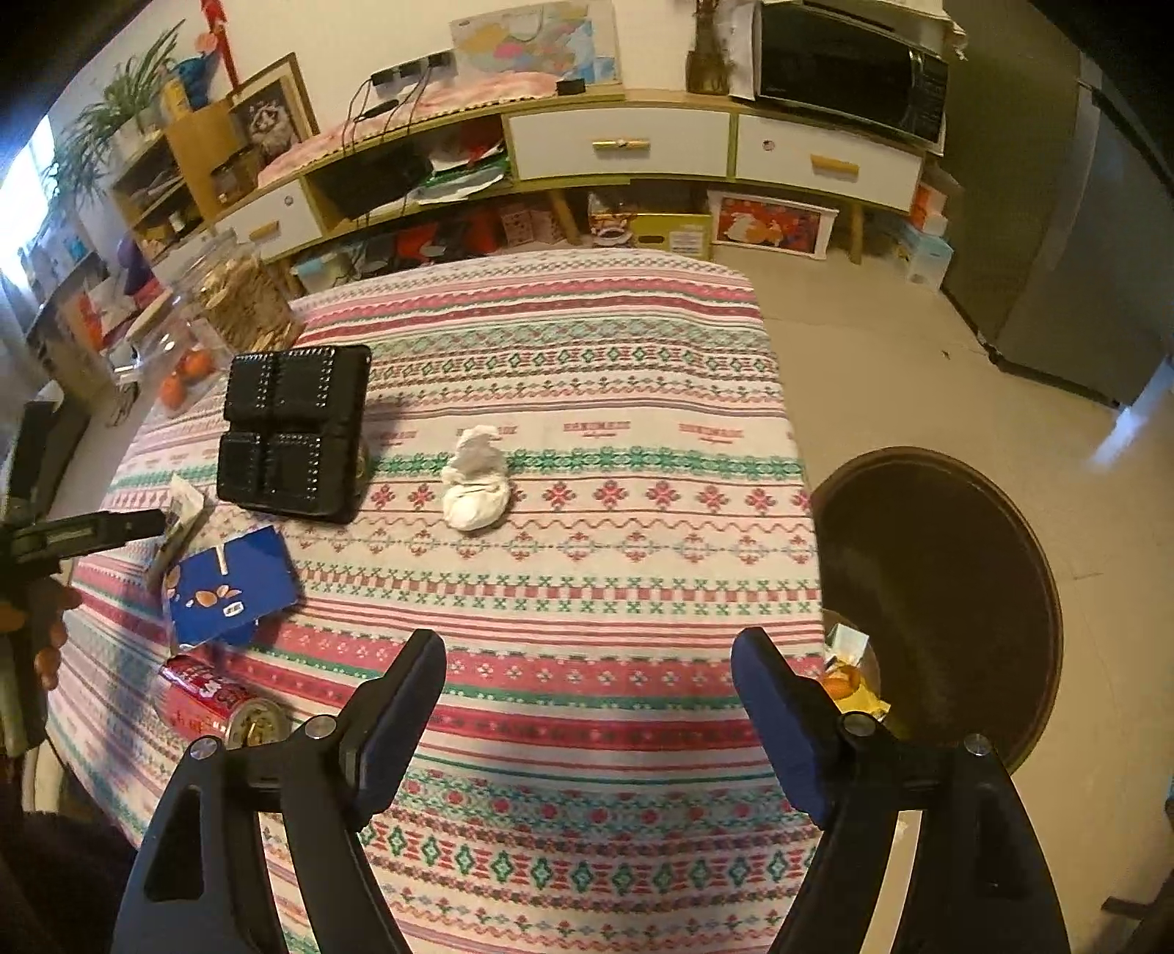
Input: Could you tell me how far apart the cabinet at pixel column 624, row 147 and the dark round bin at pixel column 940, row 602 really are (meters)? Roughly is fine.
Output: About 0.99 m apart.
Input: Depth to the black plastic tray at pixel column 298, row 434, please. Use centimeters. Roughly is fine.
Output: I'd estimate 22 cm.
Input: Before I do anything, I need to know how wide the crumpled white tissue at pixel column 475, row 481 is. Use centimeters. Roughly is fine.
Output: Best guess: 4 cm.
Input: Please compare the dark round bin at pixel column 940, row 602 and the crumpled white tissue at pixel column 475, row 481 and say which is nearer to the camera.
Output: Pretty sure it's the crumpled white tissue.
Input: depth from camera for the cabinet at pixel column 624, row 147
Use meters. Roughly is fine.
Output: It's about 0.72 m away.
